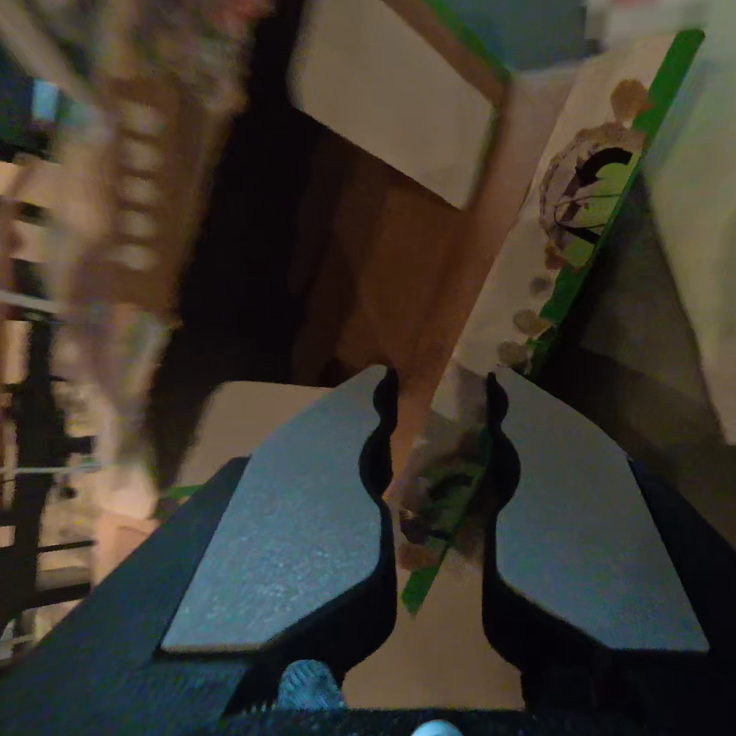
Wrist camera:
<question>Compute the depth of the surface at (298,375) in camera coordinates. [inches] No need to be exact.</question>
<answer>11 in</answer>
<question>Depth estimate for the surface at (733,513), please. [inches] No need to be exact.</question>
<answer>5 in</answer>
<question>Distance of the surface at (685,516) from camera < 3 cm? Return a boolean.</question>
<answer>false</answer>
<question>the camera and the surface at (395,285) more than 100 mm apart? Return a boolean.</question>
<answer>true</answer>
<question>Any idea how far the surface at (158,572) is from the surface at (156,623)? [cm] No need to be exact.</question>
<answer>1 cm</answer>
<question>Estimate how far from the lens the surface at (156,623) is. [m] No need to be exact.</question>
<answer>0.07 m</answer>
